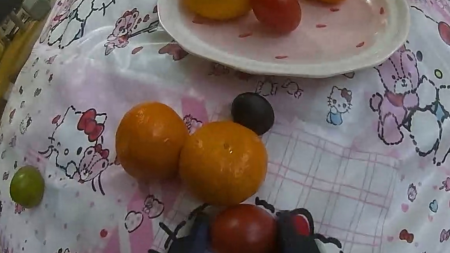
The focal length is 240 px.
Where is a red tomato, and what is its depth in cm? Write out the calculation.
Position in the image: (243, 231)
Edge pixels: (209, 233), (275, 233)
Size in the image = 275 - 209 = 66 px
Real size ≈ 3.0 cm
Distance = focal length · real size / size in the image = 240 · 3.0 / 66 = 10.9 cm
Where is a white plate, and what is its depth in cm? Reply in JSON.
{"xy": [388, 27], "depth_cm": 13.0}
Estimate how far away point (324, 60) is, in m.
0.137
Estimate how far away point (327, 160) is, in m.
0.128
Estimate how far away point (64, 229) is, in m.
0.121
